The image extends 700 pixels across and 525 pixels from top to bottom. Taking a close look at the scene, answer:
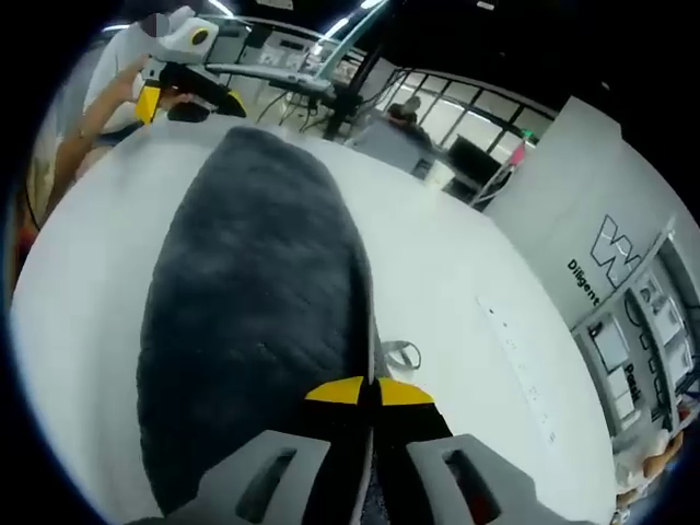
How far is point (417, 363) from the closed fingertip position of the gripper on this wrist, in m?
0.065

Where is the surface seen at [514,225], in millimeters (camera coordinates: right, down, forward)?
(1732, -523, 2172)

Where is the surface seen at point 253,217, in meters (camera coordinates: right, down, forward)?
(-0.093, -0.047, 0.179)

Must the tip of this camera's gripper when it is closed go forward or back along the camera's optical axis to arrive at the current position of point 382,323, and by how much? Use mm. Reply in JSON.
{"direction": "forward", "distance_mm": 64}

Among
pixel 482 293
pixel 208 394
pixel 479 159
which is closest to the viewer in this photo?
pixel 208 394

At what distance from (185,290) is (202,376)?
5.4 cm

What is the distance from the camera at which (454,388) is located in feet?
0.579

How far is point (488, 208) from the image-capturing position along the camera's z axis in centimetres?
240.4

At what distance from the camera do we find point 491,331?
27.0cm

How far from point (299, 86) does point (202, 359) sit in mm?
458

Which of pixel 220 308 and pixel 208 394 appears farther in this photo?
pixel 220 308

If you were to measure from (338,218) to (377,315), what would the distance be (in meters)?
0.110

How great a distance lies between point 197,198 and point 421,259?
0.270 meters

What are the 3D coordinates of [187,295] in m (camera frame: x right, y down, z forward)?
(-0.104, 0.014, 0.110)

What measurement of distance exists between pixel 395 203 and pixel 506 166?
244.3 centimetres

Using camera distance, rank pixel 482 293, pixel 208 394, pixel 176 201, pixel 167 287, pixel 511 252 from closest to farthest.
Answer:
pixel 208 394 → pixel 167 287 → pixel 176 201 → pixel 482 293 → pixel 511 252

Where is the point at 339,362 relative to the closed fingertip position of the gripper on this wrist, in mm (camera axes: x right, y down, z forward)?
(-24, -1, 4)

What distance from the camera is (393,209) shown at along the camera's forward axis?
0.372 m

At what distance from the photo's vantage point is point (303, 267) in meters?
0.170

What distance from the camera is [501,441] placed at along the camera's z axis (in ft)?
0.496

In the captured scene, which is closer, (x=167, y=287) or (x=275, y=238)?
(x=167, y=287)

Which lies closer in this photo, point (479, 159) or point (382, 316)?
point (382, 316)

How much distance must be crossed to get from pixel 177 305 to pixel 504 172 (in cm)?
278.4

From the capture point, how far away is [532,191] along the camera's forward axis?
1.947 meters

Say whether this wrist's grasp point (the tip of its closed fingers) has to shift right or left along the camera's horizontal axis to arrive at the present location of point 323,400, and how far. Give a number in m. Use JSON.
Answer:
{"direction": "left", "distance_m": 0.027}

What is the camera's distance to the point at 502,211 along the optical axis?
2.271 meters

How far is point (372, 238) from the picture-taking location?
27.5 centimetres
